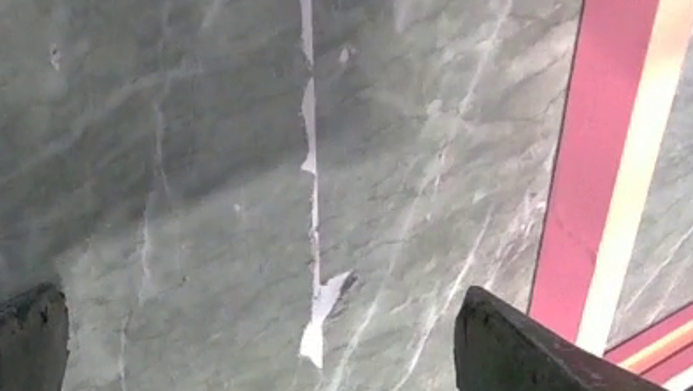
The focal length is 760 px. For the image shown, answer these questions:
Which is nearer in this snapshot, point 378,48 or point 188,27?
point 188,27

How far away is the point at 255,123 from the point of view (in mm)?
153

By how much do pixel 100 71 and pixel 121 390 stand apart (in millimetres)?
79

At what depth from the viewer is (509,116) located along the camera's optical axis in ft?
0.647

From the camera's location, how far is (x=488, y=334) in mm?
126

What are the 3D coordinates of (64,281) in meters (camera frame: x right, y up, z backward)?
(-0.056, -0.017, -0.146)

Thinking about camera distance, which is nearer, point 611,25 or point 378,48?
point 378,48

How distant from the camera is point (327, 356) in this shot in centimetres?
20.7

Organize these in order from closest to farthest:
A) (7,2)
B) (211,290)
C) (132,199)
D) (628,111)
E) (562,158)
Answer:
(7,2) → (132,199) → (211,290) → (628,111) → (562,158)

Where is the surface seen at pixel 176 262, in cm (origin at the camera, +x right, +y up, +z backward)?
(-3.7, -1.4, -16.0)

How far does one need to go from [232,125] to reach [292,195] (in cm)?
2.6

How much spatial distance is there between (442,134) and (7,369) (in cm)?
11.3

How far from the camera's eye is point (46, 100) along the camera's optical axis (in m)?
0.126

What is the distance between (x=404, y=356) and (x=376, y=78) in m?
0.097

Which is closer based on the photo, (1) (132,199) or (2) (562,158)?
(1) (132,199)

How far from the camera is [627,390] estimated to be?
96 mm

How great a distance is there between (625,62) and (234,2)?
0.101 m

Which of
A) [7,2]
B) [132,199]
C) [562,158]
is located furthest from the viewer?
[562,158]

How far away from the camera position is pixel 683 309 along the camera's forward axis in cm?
32.6

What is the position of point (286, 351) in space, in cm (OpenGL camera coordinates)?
(-1.6, -4.1, -19.6)

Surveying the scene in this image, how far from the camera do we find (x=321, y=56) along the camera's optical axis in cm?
15.4

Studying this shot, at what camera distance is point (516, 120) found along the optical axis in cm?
20.0

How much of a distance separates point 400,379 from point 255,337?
0.064 m
